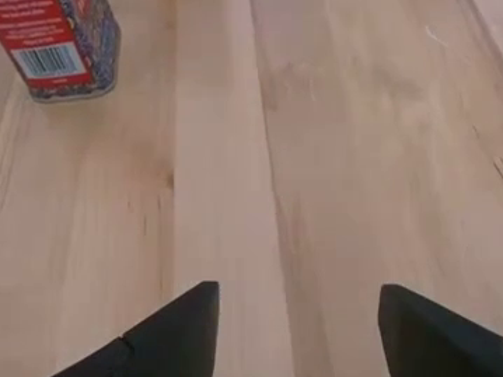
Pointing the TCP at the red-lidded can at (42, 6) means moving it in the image up.
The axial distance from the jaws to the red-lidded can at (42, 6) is 12 centimetres.
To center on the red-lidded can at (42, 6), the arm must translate left.
